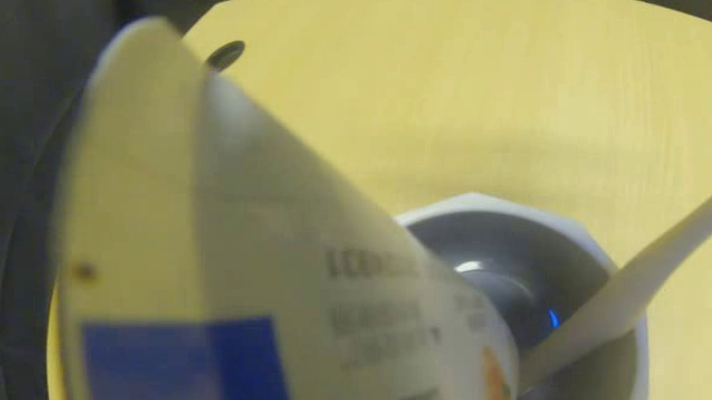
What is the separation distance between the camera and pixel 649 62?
0.240 meters

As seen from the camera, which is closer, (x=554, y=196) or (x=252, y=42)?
(x=554, y=196)

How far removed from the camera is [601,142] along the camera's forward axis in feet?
0.732

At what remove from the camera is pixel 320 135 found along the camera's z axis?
0.298 meters

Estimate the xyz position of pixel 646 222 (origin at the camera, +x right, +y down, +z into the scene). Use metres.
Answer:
(0.171, 0.007, 0.189)

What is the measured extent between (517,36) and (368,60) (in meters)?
0.125

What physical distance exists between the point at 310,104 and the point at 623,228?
0.835 feet

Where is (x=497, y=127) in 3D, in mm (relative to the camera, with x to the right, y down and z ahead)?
(92, -59, 252)

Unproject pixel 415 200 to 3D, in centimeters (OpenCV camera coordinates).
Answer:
(3.7, -0.1, 24.8)

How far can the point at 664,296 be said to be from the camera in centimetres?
16.2

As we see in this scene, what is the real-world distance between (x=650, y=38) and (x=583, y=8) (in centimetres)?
6.9

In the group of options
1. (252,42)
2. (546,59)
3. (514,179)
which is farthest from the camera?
(252,42)

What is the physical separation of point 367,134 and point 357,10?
0.189 meters

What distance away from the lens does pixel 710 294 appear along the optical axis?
0.152 metres

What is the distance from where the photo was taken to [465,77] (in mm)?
281

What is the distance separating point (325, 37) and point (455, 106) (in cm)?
17.2

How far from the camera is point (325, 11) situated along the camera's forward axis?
384 mm

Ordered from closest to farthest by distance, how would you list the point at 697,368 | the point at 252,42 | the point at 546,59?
the point at 697,368 < the point at 546,59 < the point at 252,42

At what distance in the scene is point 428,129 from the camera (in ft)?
0.881

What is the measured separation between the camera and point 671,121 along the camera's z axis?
0.698ft

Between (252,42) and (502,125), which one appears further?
(252,42)

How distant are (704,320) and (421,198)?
19.5cm

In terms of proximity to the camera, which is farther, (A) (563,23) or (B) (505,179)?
(A) (563,23)
